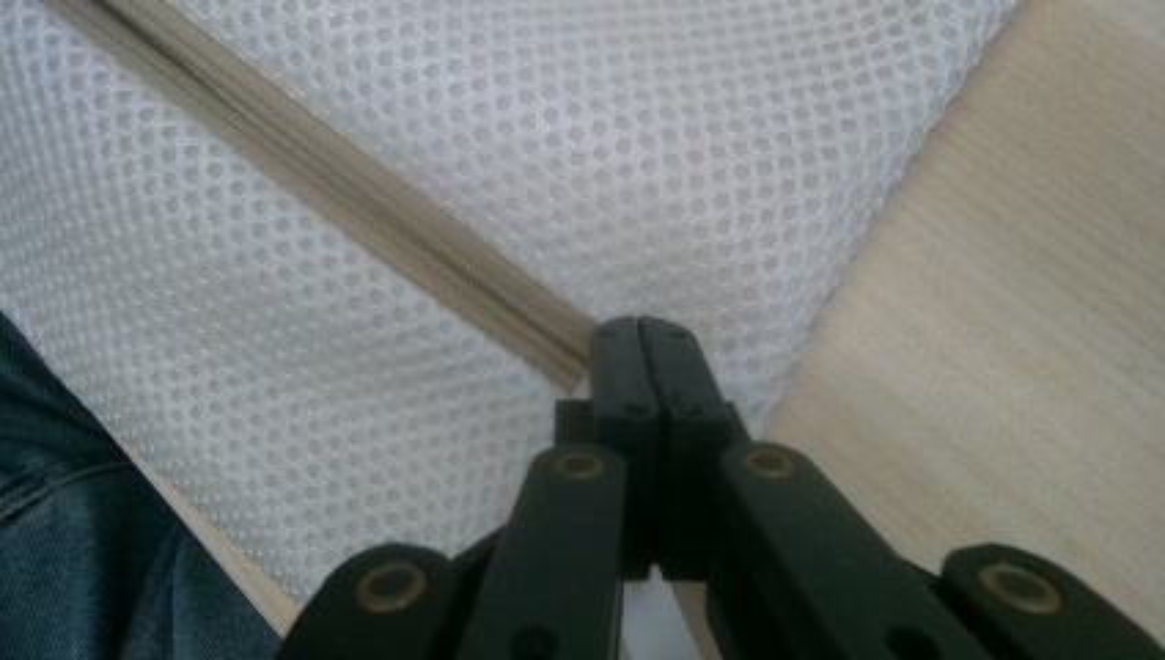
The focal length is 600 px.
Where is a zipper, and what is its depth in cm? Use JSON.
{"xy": [342, 193], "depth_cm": 10.0}
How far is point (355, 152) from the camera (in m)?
0.101
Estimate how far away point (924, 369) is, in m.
0.108
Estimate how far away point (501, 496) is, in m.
0.093
